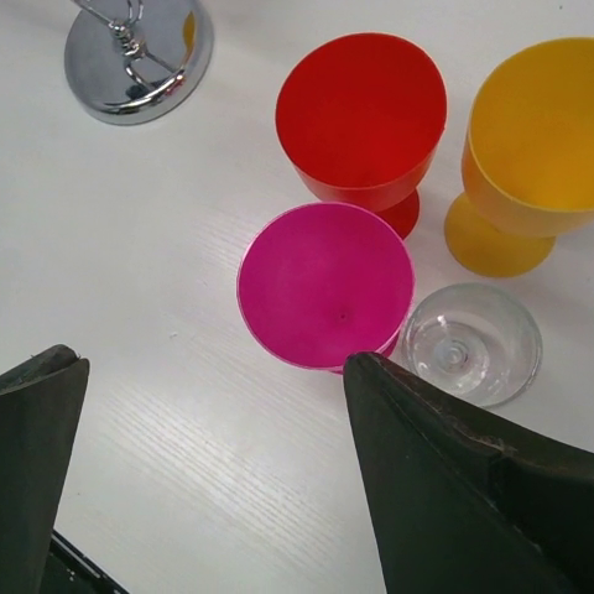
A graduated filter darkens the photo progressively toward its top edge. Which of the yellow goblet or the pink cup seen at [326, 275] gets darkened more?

The yellow goblet

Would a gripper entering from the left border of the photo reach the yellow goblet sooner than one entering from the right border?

No

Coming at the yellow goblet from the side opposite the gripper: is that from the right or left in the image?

Right

